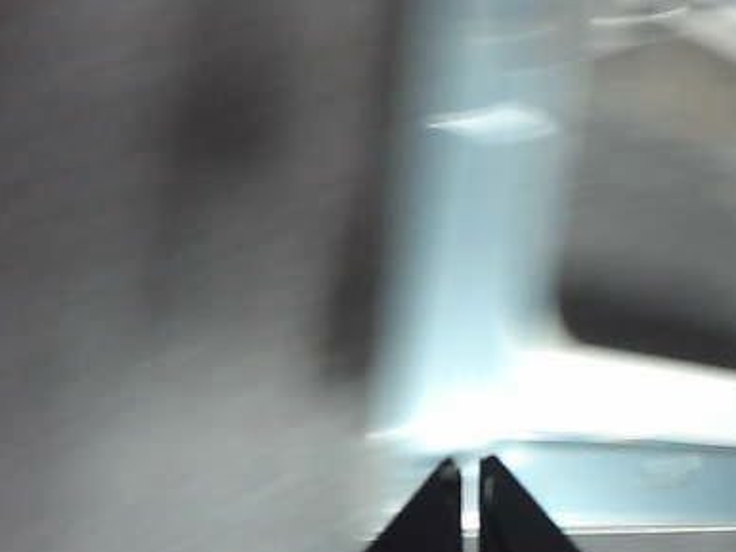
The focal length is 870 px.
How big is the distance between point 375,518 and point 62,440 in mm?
77

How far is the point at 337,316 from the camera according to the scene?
20.5 cm

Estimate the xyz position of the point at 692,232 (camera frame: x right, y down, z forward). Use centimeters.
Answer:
(10.4, -1.4, 26.9)

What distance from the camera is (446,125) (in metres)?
0.168

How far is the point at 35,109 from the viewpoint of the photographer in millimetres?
170

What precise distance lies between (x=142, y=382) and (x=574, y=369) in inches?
3.56

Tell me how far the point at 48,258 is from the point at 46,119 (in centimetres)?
2.6

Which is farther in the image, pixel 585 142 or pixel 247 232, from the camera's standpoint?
pixel 585 142

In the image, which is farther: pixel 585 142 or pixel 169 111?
pixel 585 142

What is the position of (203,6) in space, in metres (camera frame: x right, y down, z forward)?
(-0.033, -0.056, 0.185)

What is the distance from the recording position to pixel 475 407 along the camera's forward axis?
0.559ft

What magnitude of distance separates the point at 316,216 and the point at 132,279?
1.68 inches

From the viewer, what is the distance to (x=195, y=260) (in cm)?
18.7

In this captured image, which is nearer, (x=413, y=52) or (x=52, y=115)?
(x=52, y=115)

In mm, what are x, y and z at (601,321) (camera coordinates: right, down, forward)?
(69, 14, 250)

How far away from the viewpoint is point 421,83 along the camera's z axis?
0.699ft

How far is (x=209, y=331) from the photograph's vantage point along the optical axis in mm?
189

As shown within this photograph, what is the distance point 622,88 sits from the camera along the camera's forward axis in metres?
0.249

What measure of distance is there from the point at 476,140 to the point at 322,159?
0.045 m

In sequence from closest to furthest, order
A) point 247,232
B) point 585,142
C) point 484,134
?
point 484,134 → point 247,232 → point 585,142

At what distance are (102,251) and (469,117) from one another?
0.076 m

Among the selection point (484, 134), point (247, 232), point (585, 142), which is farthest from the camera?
point (585, 142)

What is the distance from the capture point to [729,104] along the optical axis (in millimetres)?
276
